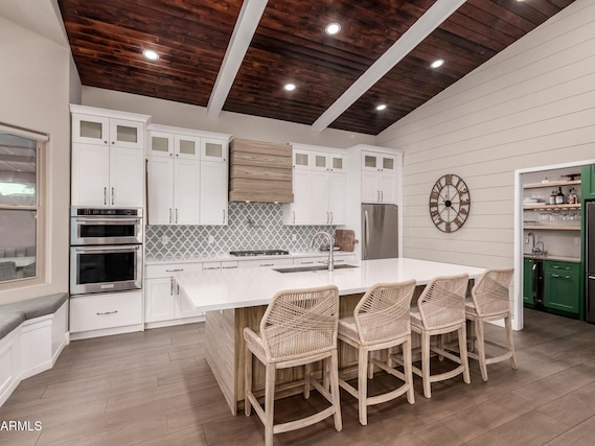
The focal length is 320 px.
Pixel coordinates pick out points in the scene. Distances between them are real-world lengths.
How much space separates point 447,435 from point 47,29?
4.86m

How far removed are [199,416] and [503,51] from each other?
540 centimetres

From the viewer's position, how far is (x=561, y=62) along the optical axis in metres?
3.68

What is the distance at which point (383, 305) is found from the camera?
2.19 meters

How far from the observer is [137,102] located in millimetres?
4613

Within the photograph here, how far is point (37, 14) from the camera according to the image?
9.71ft

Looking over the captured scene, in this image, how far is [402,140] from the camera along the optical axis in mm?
5875

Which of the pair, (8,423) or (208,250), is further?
(208,250)

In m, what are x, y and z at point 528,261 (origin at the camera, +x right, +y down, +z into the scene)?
(3.63, 0.61, 4.99)

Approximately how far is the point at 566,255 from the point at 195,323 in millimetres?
5658

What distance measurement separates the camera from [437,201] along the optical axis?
517cm

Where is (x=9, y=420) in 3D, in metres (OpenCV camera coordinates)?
(-1.98, 1.36, 2.24)

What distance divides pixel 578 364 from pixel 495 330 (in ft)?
3.19

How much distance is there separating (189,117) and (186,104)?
188mm

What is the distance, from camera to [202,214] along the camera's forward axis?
4.65 m

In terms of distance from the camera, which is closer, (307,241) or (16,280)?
(16,280)

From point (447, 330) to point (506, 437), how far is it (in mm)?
741

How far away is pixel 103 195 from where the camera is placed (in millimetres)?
3794

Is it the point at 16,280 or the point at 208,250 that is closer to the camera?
the point at 16,280

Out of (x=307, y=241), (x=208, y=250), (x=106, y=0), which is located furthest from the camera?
(x=307, y=241)

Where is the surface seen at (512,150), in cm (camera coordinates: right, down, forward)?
(280, -94, 413)

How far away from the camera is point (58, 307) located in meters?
3.17

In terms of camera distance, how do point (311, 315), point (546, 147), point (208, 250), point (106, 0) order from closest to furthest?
1. point (311, 315)
2. point (106, 0)
3. point (546, 147)
4. point (208, 250)
